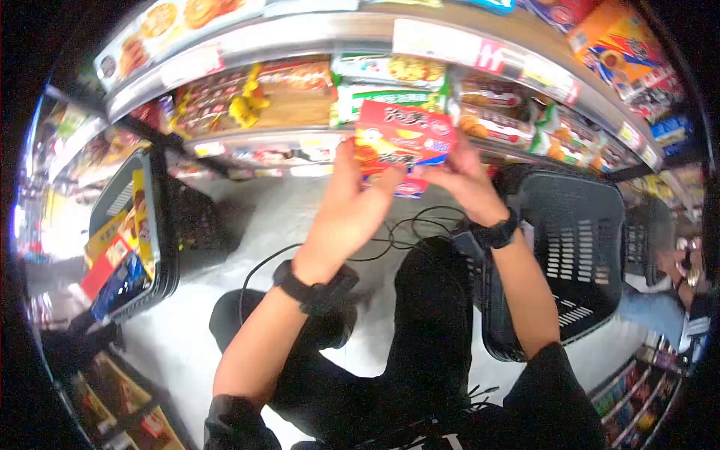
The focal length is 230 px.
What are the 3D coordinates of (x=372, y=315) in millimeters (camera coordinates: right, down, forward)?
(10, 292, 751)

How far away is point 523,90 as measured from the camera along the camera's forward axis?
0.362 m

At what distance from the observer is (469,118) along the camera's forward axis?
36.5 centimetres

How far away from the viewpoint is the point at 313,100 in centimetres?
40.7

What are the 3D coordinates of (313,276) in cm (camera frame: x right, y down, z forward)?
(-5.0, 4.3, 20.4)

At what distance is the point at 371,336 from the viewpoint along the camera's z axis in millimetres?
751

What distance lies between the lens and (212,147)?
427 mm

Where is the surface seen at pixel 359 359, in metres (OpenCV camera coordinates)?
(-0.035, 0.481, 0.755)

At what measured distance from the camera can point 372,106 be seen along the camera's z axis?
24.3 cm

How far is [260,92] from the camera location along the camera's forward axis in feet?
1.266

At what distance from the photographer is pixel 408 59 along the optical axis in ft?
0.944

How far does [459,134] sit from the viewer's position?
0.287 meters
